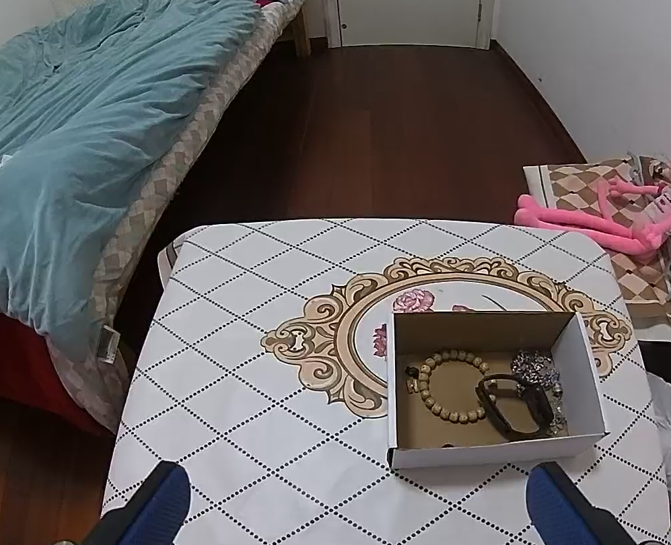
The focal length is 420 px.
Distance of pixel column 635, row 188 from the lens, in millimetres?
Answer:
approximately 767 mm
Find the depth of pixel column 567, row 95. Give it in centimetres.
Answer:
approximately 129.6 cm
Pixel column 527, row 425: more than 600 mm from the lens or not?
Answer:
no
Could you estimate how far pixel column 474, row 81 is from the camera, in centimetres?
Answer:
approximately 181.2 cm
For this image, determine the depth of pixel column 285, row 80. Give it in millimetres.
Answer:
approximately 1939 mm
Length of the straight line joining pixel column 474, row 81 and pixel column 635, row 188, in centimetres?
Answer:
approximately 128.3 cm
